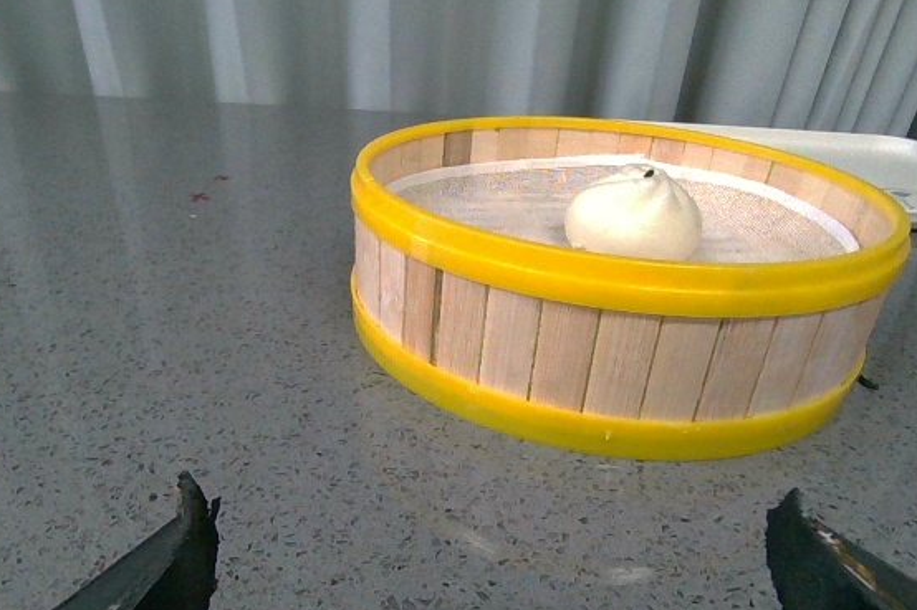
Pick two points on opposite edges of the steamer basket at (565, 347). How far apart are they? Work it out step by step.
Real size ≈ 18.5 cm
Edge pixels: (356, 256), (873, 320)
Apparent size = √((873 − 356)² + (320 − 256)²) = 521 px
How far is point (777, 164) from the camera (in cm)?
32.8
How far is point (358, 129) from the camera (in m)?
0.678
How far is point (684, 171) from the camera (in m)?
0.365
